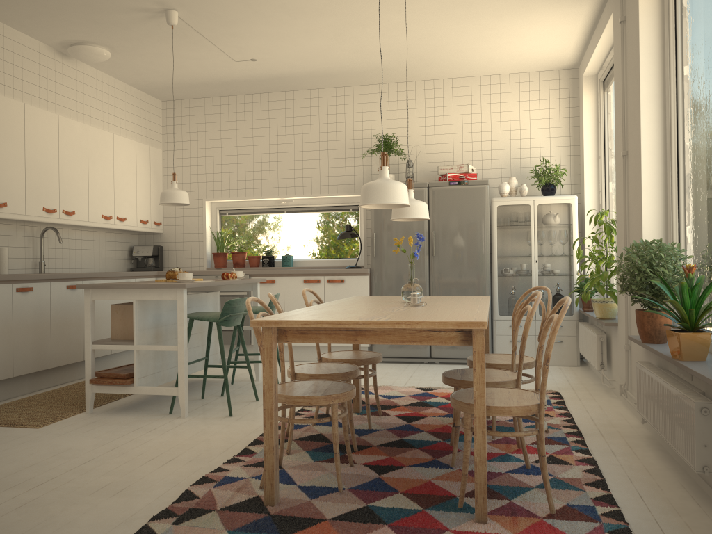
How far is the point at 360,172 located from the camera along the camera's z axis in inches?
261

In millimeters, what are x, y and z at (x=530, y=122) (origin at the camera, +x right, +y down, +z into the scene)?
(1762, -1413, 6237)

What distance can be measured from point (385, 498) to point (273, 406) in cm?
61

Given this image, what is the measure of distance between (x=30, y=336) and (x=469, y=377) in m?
3.55

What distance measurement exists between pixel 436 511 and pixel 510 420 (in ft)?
4.96

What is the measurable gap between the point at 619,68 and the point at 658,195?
109cm

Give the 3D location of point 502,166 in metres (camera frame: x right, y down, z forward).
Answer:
(1.49, -0.98, 6.29)

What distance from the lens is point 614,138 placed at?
531 centimetres

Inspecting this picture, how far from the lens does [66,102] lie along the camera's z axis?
5.53 m

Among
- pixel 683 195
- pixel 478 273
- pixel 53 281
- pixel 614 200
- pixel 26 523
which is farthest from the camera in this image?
pixel 478 273

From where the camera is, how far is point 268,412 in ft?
8.00

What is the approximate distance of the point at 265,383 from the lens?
244 cm

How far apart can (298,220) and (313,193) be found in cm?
40

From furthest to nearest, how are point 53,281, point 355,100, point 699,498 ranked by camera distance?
1. point 355,100
2. point 53,281
3. point 699,498

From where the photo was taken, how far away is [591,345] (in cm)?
494

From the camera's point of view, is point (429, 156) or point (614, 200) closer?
point (614, 200)

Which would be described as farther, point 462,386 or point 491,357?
point 491,357

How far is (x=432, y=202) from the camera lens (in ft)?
19.5

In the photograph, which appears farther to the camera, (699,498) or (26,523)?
(699,498)

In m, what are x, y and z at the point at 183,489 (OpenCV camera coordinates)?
(-0.75, 0.99, 2.68)

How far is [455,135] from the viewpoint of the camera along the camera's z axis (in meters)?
6.40

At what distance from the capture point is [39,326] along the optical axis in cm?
484

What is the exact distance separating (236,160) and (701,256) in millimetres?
5036
